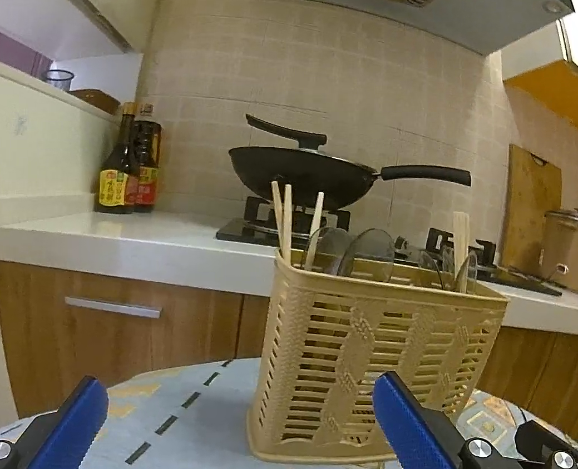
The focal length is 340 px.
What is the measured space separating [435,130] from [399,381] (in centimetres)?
111.6

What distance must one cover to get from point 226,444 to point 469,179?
0.561 metres

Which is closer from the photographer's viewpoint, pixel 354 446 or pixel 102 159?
pixel 354 446

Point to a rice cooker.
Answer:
(576, 250)

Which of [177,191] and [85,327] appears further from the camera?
[177,191]

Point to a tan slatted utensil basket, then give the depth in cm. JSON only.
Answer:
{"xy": [369, 357], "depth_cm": 20.8}

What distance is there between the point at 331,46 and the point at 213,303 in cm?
92.5

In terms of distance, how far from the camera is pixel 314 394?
209 mm

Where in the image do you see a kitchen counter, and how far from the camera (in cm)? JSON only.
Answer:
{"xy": [130, 243], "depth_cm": 39.4}

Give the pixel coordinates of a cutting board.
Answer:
[531, 205]

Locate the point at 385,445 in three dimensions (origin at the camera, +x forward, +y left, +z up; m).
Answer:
(0.227, -0.083, -0.163)

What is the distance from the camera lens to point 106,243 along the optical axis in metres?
0.391

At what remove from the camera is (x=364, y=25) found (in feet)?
3.217

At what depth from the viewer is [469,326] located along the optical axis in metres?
0.221

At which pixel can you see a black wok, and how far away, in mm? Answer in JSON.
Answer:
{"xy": [307, 166], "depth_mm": 606}

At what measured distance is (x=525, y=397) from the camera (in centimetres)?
51.1

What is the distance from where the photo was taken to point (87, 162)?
686 mm

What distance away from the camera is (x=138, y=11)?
2.598 feet

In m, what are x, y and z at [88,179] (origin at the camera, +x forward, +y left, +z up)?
(0.705, 0.465, 0.147)

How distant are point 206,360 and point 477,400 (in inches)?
14.32

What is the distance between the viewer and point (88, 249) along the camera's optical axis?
38.9 cm

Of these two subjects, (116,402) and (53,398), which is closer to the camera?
(116,402)
